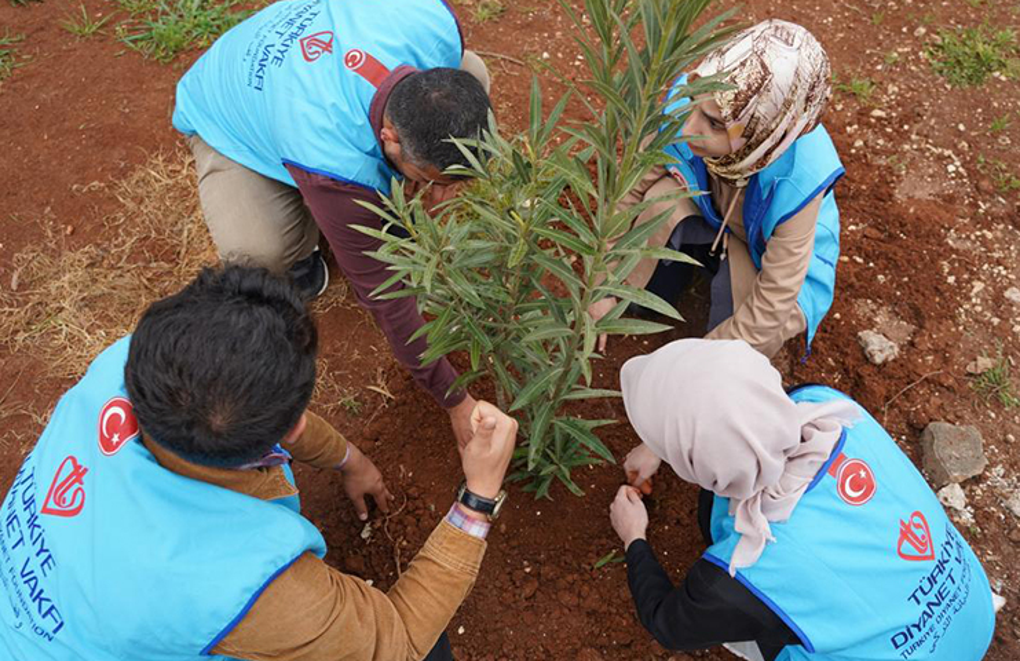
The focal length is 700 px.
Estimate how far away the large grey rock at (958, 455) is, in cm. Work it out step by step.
Endpoints: (921, 459), (987, 459)
Physical span ≈ 21.9 cm
Span in pixels = 987 − 921 = 66 px
Distance from the camera = focal length × physical span / span in pixels = 700 × 21.9 / 66 = 232.3 cm
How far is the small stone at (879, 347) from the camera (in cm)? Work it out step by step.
Endpoints: (861, 346), (899, 346)
Physical span ≈ 13.9 cm
Span in pixels = 899 − 861 = 38 px
Distance from the camera = focal length × physical span / span in pixels = 700 × 13.9 / 38 = 256.1 cm
